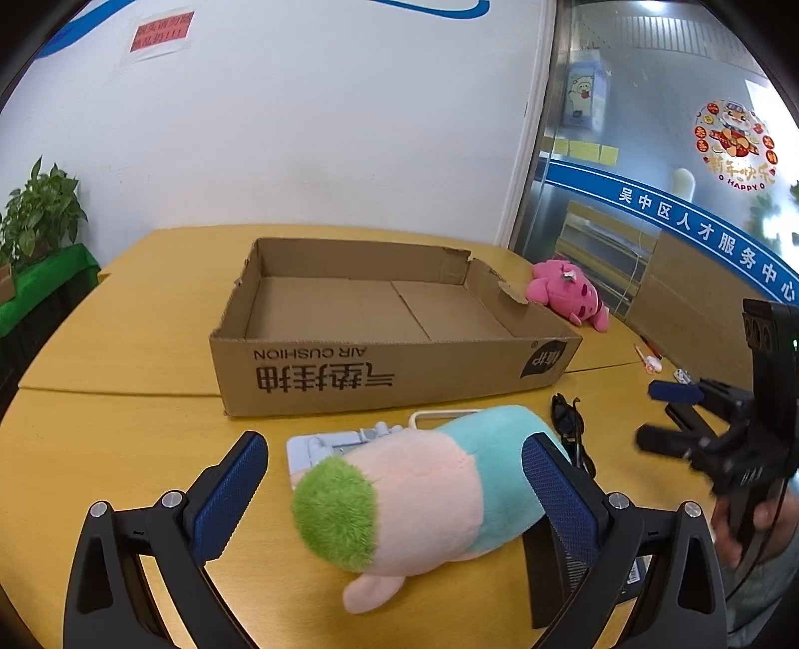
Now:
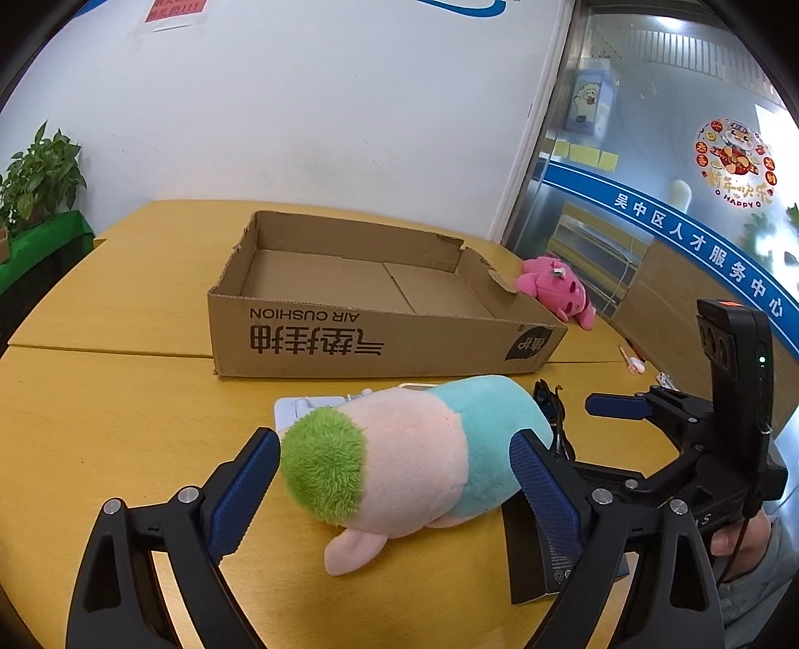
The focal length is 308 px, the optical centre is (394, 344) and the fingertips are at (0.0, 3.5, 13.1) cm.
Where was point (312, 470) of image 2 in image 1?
[324, 527]
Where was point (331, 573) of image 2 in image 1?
[350, 612]
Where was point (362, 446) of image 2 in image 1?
[373, 500]
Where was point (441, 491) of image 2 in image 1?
[457, 535]
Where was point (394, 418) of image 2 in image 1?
[406, 465]
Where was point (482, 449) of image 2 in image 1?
[497, 488]
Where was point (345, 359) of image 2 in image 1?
[356, 392]
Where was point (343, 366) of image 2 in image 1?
[355, 399]
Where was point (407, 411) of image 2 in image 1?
[419, 456]
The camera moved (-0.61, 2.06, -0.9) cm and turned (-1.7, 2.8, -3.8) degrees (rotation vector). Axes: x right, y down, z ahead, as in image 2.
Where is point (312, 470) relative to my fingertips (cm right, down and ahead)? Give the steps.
In image 1: (324, 527)
Lens distortion: too large to triangulate
Depth ≈ 13.9 cm
Right of the camera ≈ -4.1 cm
Down from the camera ≈ 6.2 cm
Offset = (right, down, depth) − fingertips = (-4.1, 6.2, 13.9) − (0.0, 3.5, 13.1) = (-4.1, 2.7, 0.8) cm
Between the fingers? no
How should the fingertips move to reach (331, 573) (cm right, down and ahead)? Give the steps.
In image 1: (350, 612)
Lens distortion: too large to triangulate
Depth ≈ 15.6 cm
Right of the camera ≈ -4.1 cm
Down from the camera ≈ 14.9 cm
Offset = (right, down, depth) − fingertips = (-4.1, 14.9, 15.6) − (0.0, 3.5, 13.1) = (-4.1, 11.4, 2.5) cm
Between the fingers? no
